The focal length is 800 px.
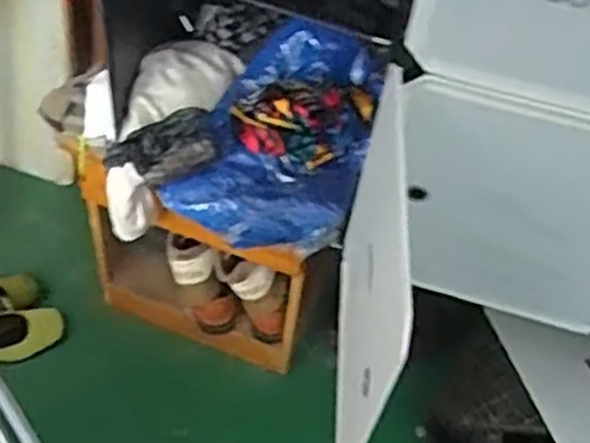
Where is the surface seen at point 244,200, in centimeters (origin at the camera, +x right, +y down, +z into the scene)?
(-6.9, -2.8, 108.8)

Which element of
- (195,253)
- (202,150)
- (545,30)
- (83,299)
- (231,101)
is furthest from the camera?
(83,299)

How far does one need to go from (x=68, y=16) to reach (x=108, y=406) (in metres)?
0.773

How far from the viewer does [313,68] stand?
1164mm

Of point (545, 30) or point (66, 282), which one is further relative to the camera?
point (66, 282)

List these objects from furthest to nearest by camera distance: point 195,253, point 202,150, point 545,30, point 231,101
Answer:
point 195,253 > point 231,101 > point 202,150 > point 545,30

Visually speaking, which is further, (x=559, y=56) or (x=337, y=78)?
(x=337, y=78)

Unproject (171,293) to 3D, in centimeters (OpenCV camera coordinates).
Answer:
(-23.2, 13.6, 149.7)

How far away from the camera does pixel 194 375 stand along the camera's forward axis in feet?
5.135

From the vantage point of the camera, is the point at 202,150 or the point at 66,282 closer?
the point at 202,150

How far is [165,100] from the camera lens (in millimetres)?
1131

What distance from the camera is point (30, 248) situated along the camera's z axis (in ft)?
5.835

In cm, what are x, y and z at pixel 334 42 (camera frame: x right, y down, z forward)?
(5.8, -26.1, 117.1)

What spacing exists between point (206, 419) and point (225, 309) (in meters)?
0.215

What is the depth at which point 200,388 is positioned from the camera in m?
1.546

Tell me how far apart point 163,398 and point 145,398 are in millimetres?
35

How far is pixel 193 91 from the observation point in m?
1.203

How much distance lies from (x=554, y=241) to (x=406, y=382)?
54.8 centimetres

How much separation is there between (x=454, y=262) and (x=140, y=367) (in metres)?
0.776

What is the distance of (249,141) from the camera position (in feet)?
3.798

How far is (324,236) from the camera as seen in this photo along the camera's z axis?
3.632ft

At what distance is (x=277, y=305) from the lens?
1.459m

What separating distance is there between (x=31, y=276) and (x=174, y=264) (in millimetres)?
423
